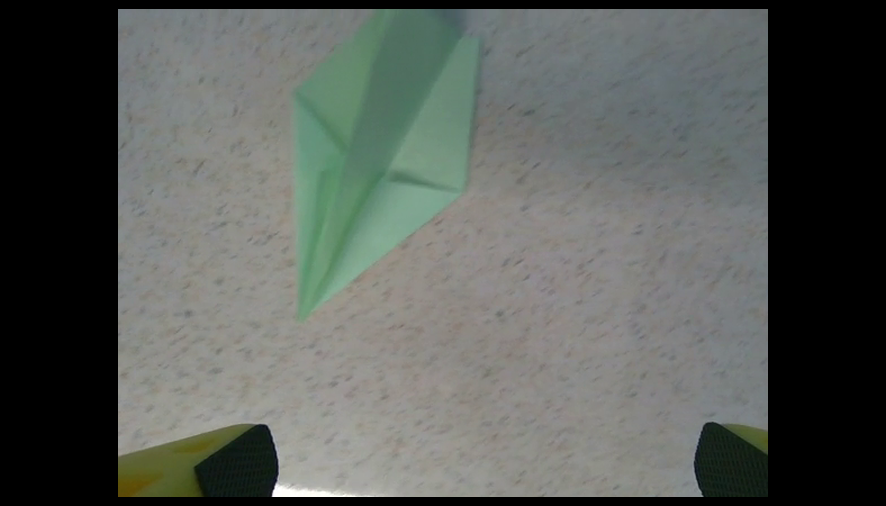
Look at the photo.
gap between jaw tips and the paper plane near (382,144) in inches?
8.9
